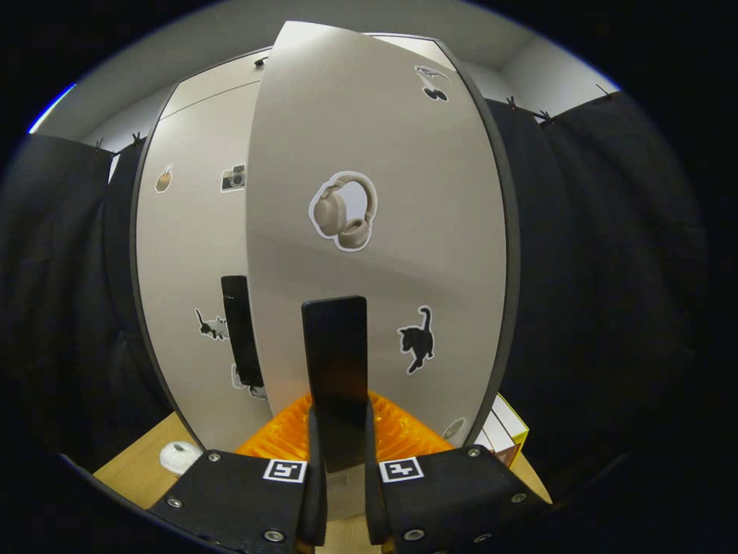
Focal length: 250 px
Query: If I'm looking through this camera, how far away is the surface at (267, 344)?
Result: Roughly 11.0 centimeters
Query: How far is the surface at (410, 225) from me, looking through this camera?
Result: Roughly 13.2 centimeters
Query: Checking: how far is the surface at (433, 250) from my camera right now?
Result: Roughly 14.0 centimeters
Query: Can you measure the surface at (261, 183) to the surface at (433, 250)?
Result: Roughly 10.1 centimeters
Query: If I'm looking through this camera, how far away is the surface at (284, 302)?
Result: Roughly 11.0 centimeters
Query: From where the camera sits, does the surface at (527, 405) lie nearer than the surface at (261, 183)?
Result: Nope
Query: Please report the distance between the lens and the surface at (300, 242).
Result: Roughly 11.1 centimeters
